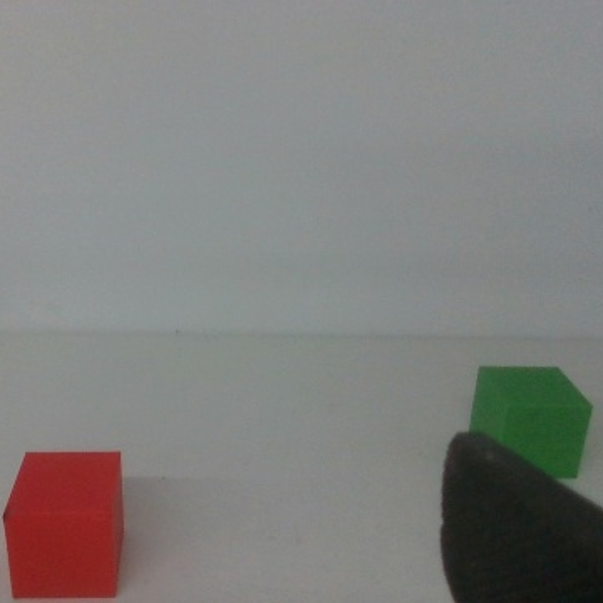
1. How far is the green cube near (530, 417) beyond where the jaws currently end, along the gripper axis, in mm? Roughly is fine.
282 millimeters
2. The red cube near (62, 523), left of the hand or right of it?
left
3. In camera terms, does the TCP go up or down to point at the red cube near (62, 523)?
down
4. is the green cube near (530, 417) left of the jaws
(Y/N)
N
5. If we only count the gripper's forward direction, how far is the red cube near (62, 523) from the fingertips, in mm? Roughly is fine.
185 millimeters
